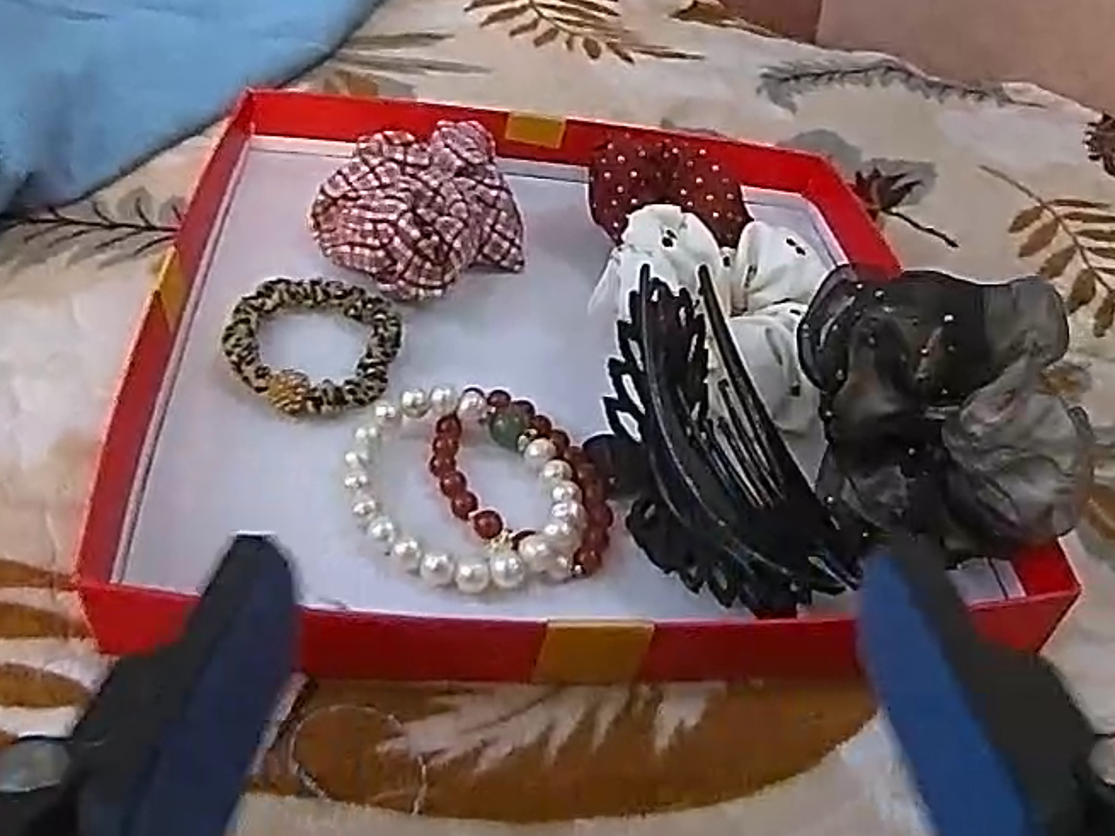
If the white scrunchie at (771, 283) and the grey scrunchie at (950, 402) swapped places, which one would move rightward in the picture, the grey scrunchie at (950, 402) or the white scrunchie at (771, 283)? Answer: the white scrunchie
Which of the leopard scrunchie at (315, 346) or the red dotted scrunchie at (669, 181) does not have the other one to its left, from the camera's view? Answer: the leopard scrunchie
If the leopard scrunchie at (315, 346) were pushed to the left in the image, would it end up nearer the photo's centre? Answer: no
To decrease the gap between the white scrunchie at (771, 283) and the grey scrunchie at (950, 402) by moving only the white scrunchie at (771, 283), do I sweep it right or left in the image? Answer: right
